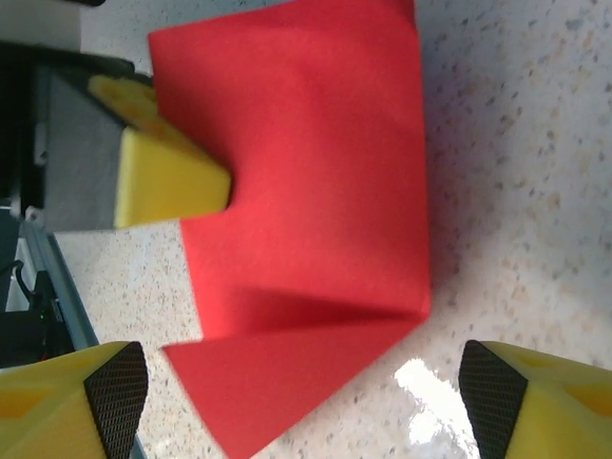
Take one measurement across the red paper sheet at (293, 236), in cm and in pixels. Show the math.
True size ≈ 14.0 cm
Edge pixels: (283, 4), (302, 415)
Apparent size = √((302 − 283)² + (415 − 4)²) = 411 px
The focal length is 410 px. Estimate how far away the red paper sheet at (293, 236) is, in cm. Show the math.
Distance = focal length × true size / apparent size = 410 × 14.0 / 411 = 14.0 cm
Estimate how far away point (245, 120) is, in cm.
14.1
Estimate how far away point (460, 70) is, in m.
0.14
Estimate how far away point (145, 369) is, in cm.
9.5
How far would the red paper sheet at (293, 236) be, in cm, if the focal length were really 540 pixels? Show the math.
Distance = focal length × true size / apparent size = 540 × 14.0 / 411 = 18.4 cm
